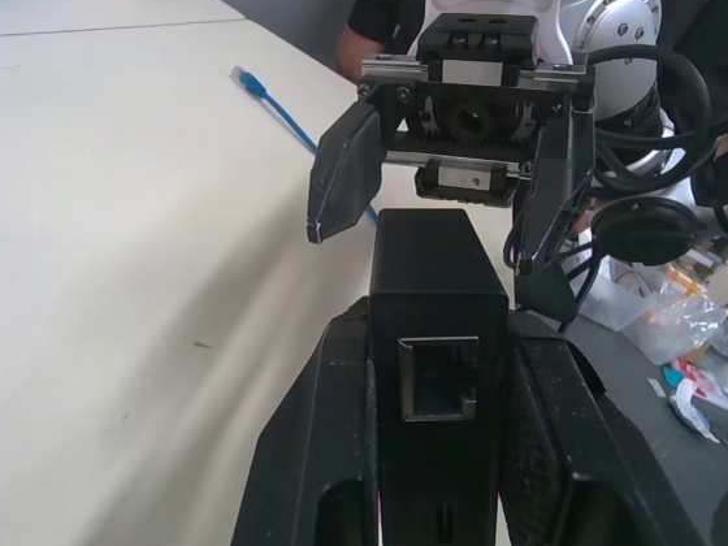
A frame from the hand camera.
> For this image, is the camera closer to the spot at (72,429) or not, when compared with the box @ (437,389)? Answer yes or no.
No
